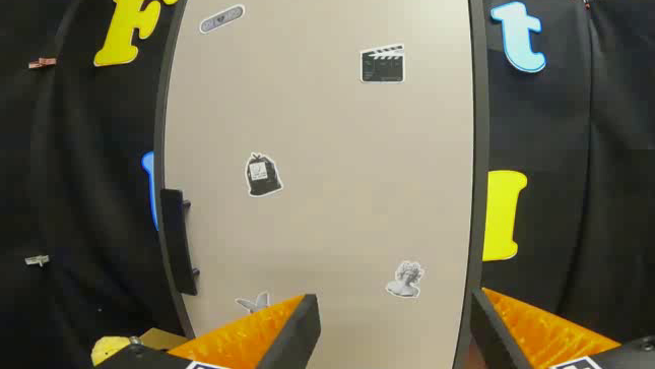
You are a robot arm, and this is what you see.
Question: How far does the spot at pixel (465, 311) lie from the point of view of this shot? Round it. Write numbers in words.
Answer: Fourteen inches

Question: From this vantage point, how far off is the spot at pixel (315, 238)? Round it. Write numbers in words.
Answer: Fifteen inches

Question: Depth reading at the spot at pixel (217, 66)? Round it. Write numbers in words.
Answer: Fifteen inches

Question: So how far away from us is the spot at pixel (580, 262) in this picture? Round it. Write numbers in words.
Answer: Thirty-two inches

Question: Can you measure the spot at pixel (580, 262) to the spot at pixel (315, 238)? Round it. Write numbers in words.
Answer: Thirty-seven inches

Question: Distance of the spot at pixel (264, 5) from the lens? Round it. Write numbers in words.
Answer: Fourteen inches

